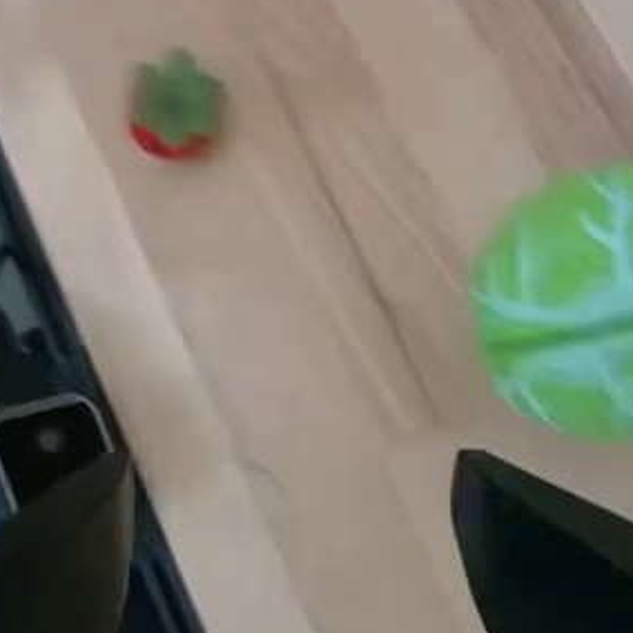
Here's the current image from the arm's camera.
Please tell me the depth of the bright green ball as seen from the camera. Tell me briefly. -> The camera sees the bright green ball at a depth of 4.8 in.
How wide is the small red strawberry, so I know how far to open the claw? Tell me briefly. -> Measured across, the small red strawberry comes to 1.0 in.
How far does the small red strawberry lie from the point of view of this shot? Tell me briefly. -> The estimated depth of the small red strawberry from the camera is 8.1 in.
